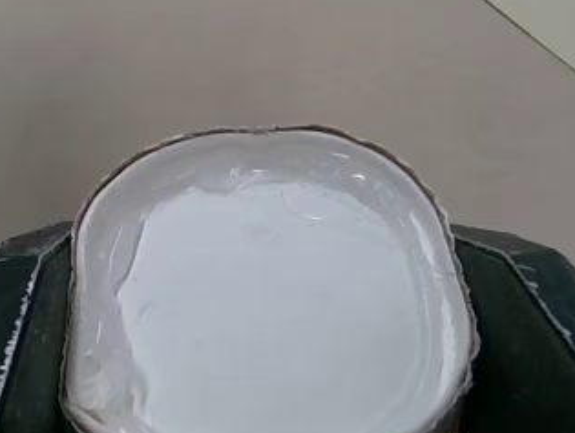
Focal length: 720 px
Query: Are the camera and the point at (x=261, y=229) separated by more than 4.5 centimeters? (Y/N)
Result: Y
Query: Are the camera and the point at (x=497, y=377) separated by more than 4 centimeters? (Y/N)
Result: Y
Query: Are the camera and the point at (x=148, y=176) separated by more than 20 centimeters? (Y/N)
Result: N
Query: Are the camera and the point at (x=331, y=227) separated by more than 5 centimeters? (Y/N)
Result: Y
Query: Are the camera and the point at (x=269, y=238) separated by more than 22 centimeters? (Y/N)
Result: N
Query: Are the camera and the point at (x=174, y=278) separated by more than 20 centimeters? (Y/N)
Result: N
